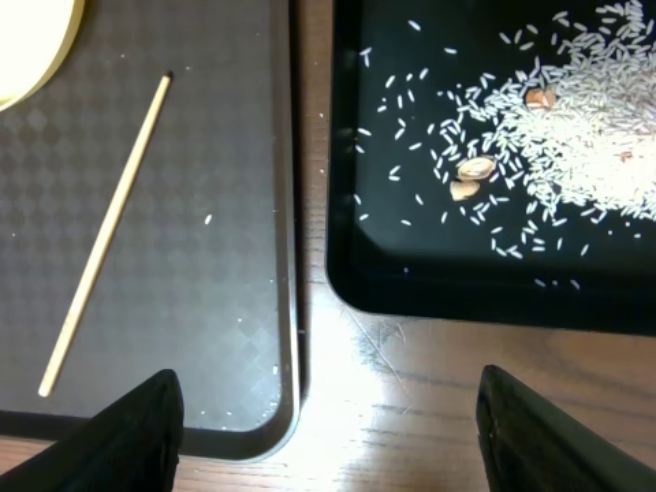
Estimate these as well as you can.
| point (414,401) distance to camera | 0.279 meters |
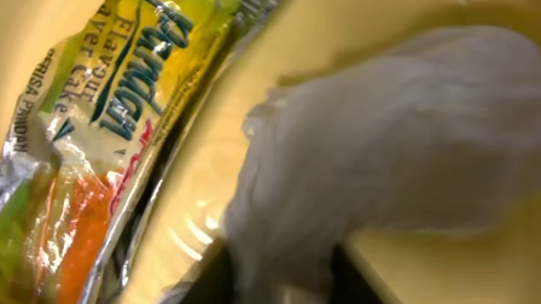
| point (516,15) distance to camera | 0.085 meters |
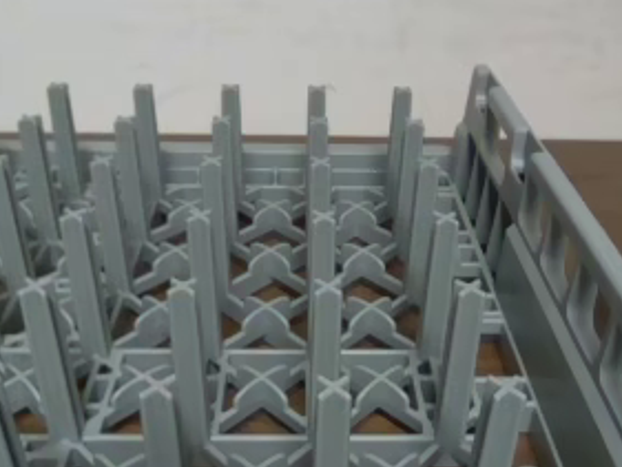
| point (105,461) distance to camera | 0.283 meters |
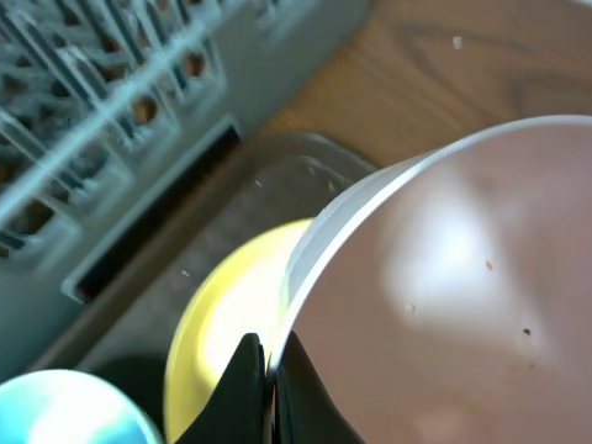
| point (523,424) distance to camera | 0.129 meters |
